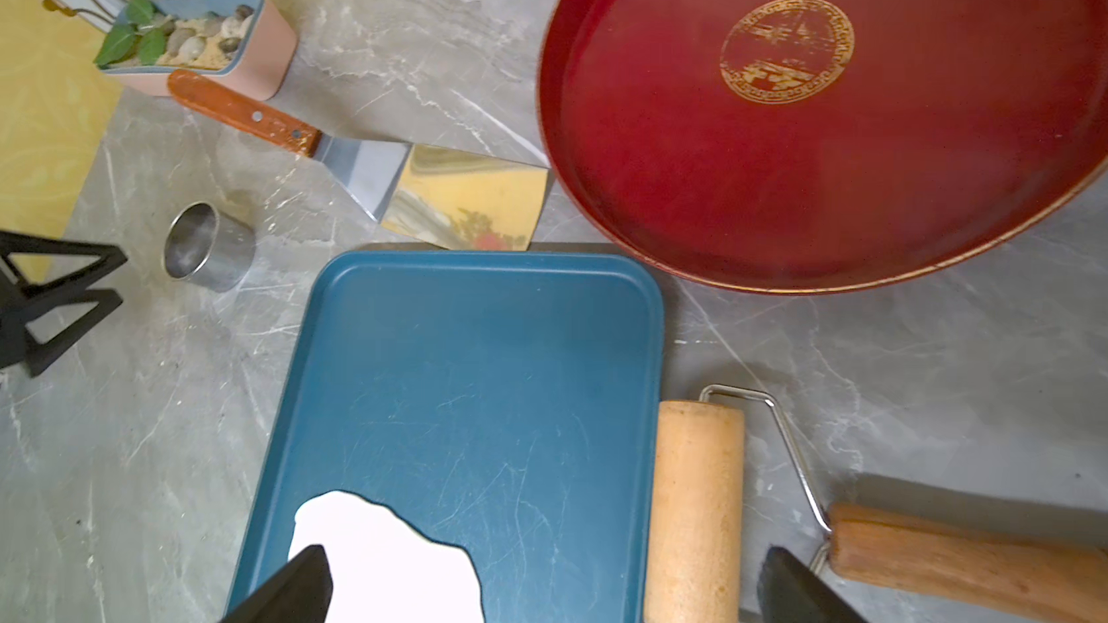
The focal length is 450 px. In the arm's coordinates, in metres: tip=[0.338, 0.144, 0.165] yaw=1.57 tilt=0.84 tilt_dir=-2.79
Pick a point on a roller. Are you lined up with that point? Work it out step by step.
Roller: at (688, 576)
Where the gripper would land if lowered vertically: (643, 515)
Offset right in the picture ≈ 0.021 m
Offset up in the picture ≈ -0.020 m
Picture right, in the arm's axes = (cos(yaw), sin(yaw)) = (cos(1.57), sin(1.57)) = (0.001, 1.000)
Picture up, in the arm's axes = (-sin(yaw), cos(yaw)) = (-1.000, 0.001)
Move = offset right · picture right + offset up · picture up = 0.021 · (0.001, 1.000) + (-0.020) · (-1.000, 0.001) = (0.020, 0.021) m
Target = tip + move = (0.338, 0.144) + (0.020, 0.021) = (0.358, 0.165) m
Length of the move = √(0.020² + 0.021²) = 0.029 m
Lined up (within 0.02 m)? 0.029 ≥ 0.02, so no
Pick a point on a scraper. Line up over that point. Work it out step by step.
Scraper: at (454, 198)
Where the gripper would land if lowered vertically: (643, 515)
Offset right in the picture ≈ -0.129 m
Offset up in the picture ≈ 0.202 m
Picture right, in the arm's axes = (cos(yaw), sin(yaw)) = (cos(1.57), sin(1.57)) = (0.001, 1.000)
Picture up, in the arm's axes = (-sin(yaw), cos(yaw)) = (-1.000, 0.001)
Move = offset right · picture right + offset up · picture up = -0.129 · (0.001, 1.000) + 0.202 · (-1.000, 0.001) = (-0.202, -0.129) m
Target = tip + move = (0.338, 0.144) + (-0.202, -0.129) = (0.136, 0.015) m
Length of the move = √((-0.202)² + (-0.129)²) = 0.240 m
Lined up to begin with (within 0.02 m)? 0.240 ≥ 0.02, so no
